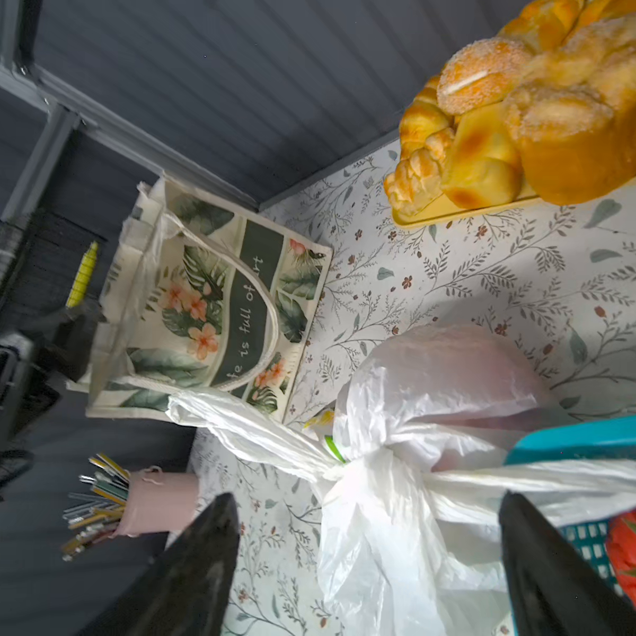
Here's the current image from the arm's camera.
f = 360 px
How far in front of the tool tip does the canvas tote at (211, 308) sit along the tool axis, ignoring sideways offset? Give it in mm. 340 millimeters or so.
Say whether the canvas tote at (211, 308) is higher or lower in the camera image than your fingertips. The canvas tote at (211, 308) is higher in the camera image.
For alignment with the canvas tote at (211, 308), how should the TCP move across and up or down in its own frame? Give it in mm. Move 196 millimeters left and 111 millimeters down.
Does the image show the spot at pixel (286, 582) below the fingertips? Yes.
